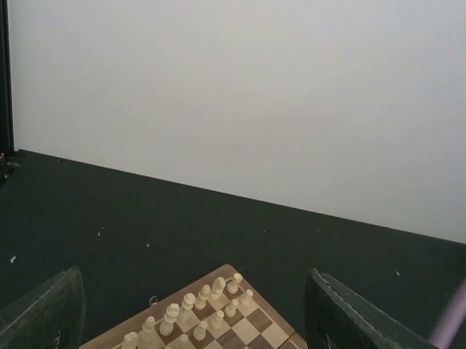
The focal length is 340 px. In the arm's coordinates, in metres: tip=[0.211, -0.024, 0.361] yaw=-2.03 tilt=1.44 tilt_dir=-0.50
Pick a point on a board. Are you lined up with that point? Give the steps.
Board: pixel (256, 345)
Going straight down, the gripper lands: below the picture
Gap right in the picture ≈ 0.173 m
Gap up in the picture ≈ 0.191 m
Picture right, in the arm's axes = (cos(yaw), sin(yaw)) = (cos(-2.03), sin(-2.03)) = (-0.443, -0.896)
Picture up, in the arm's axes = (-sin(yaw), cos(yaw)) = (0.896, -0.443)
Move = gap right × picture right + gap up × picture up = 0.173 × (-0.443, -0.896) + 0.191 × (0.896, -0.443) = (0.094, -0.240) m
New position = tip + move = (0.211, -0.024) + (0.094, -0.240) = (0.305, -0.264) m
Length of the move = √(0.094² + (-0.240)²) = 0.258 m
Lined up (within 0.02 m)? 0.258 ≥ 0.02, so no
